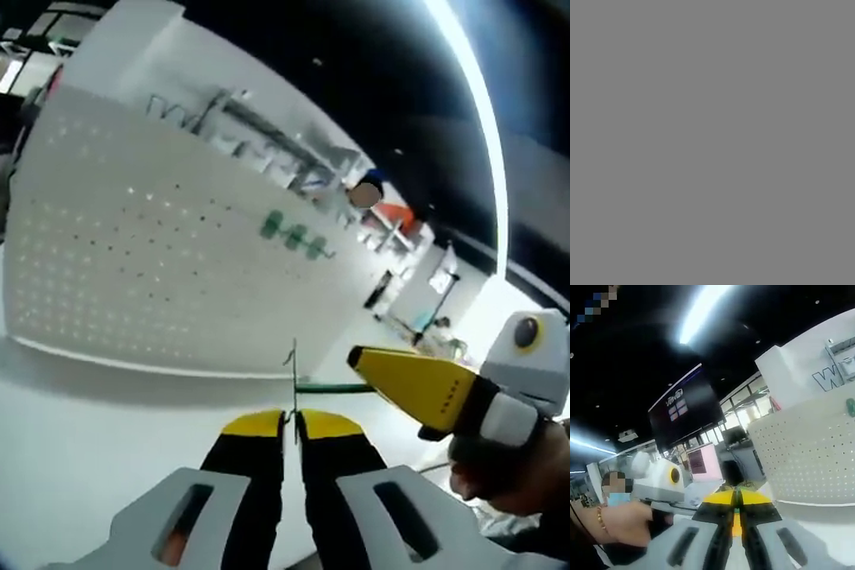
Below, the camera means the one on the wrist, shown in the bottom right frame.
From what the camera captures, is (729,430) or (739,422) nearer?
(729,430)

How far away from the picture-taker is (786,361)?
2.091 metres

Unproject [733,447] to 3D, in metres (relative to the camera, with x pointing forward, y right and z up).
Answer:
(3.058, 0.517, -0.494)

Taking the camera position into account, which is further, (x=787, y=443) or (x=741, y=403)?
(x=741, y=403)

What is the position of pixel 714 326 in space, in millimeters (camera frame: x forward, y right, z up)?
(1654, -63, 1740)

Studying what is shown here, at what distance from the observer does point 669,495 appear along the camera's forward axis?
0.492 ft

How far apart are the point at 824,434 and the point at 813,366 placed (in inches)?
103.39

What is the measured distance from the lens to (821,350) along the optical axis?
1427 mm

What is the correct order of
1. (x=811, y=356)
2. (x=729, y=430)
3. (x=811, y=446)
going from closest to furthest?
1. (x=811, y=446)
2. (x=811, y=356)
3. (x=729, y=430)

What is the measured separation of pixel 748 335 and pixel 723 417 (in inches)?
92.18

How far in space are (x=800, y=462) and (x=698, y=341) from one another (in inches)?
96.27

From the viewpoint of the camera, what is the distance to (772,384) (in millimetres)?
2521

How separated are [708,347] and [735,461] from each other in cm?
248.7

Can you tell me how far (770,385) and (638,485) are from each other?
3.013 meters

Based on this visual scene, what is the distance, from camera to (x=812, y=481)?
275mm

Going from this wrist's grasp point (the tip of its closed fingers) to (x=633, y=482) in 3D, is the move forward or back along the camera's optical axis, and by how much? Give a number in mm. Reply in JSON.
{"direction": "forward", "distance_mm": 25}

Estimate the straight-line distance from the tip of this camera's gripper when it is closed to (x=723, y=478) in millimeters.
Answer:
601

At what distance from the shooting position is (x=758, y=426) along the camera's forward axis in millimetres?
418

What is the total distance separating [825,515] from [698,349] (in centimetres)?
277.2

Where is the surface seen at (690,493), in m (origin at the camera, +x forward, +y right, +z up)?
(0.698, -0.149, -0.400)

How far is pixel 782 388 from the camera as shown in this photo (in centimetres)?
234.2

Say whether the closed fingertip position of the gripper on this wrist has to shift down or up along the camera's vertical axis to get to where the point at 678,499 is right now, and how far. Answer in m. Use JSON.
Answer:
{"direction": "down", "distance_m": 0.048}

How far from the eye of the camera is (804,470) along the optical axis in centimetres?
29.5

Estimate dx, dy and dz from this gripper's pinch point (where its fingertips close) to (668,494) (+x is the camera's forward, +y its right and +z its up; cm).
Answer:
(2.7, -9.8, -3.1)

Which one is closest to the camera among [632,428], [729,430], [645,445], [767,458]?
[767,458]

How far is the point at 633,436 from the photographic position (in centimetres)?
481.2
